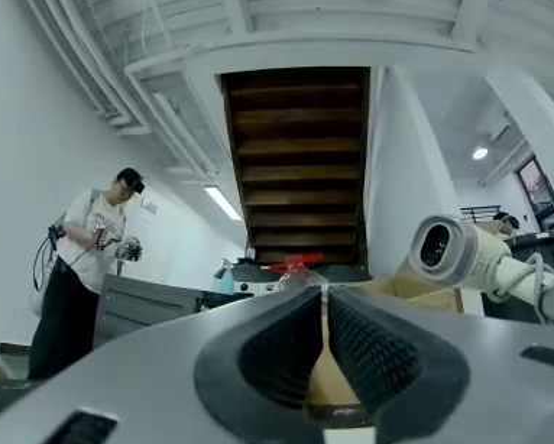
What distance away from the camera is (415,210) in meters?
1.102

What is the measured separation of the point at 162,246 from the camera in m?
3.097

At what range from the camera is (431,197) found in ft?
2.913

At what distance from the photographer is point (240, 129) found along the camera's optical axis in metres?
1.961

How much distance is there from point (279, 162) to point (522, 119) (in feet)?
6.919

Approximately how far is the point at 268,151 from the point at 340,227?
123.3cm

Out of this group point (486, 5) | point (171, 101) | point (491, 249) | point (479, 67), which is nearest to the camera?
point (491, 249)

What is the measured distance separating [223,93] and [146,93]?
2.390 ft

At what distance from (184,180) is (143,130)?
1.163 meters

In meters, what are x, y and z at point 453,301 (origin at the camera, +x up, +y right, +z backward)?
(-0.239, 0.456, -0.467)

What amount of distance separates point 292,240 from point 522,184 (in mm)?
7396

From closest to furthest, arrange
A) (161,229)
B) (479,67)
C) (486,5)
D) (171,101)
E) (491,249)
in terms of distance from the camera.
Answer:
(491,249) → (486,5) → (479,67) → (171,101) → (161,229)

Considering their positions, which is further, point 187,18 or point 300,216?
point 300,216

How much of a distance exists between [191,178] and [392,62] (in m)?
2.935

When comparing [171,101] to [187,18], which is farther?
[171,101]

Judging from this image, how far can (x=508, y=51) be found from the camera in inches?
32.67

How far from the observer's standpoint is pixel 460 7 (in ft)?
2.514

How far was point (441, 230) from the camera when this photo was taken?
16.5 centimetres

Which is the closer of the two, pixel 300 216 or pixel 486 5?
pixel 486 5

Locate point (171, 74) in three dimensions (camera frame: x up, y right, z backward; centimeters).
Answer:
(131.2, -105.7, -172.8)

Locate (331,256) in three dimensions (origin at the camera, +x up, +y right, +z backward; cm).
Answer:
(-45.4, 68.2, -273.5)

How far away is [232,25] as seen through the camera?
1167 mm

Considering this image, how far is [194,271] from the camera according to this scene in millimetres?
3870
